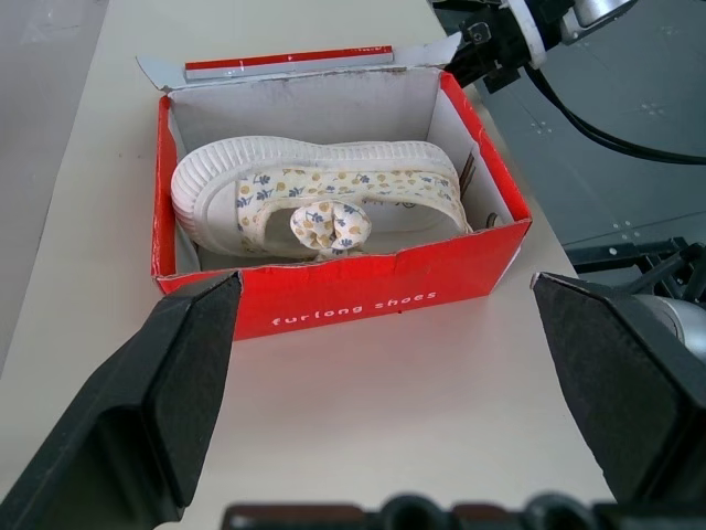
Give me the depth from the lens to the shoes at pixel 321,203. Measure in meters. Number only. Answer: 0.258
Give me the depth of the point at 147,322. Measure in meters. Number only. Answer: 0.074
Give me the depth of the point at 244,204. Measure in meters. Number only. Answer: 0.264
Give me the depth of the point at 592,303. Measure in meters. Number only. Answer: 0.080
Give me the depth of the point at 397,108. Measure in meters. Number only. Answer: 0.347
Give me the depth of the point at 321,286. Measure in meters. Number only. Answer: 0.242
